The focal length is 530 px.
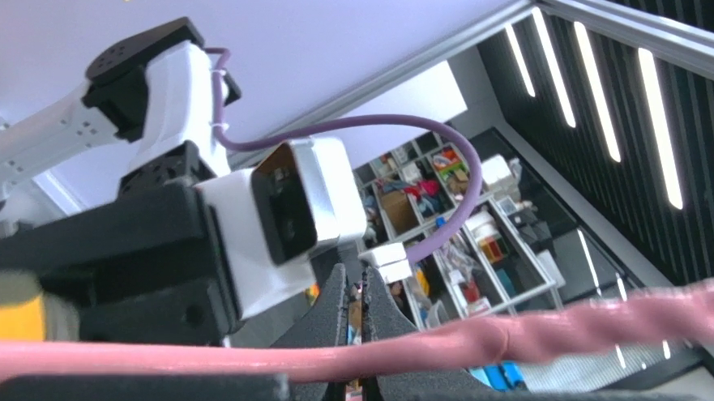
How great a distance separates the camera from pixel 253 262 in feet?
0.685

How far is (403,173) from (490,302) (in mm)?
2154

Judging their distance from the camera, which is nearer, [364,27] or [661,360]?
[364,27]

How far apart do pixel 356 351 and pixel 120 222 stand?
0.422 ft

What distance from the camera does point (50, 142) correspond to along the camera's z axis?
1.809 ft

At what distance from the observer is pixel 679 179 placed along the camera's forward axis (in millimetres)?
3320

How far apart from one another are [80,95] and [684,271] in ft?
14.711

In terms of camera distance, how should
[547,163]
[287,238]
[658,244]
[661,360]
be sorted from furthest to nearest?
[547,163] → [658,244] → [661,360] → [287,238]

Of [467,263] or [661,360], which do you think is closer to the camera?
[661,360]

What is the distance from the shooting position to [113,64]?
497 millimetres

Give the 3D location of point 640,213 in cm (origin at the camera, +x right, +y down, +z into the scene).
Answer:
(230.7, 10.7, 424.3)

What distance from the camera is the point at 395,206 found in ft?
19.408

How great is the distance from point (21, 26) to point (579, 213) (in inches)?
193.52

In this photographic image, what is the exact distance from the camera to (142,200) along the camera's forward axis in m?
0.188

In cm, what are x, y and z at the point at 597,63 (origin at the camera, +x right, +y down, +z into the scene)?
(167.6, -95.2, 365.2)

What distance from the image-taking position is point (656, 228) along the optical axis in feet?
13.432

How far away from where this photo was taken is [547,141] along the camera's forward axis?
5280 mm
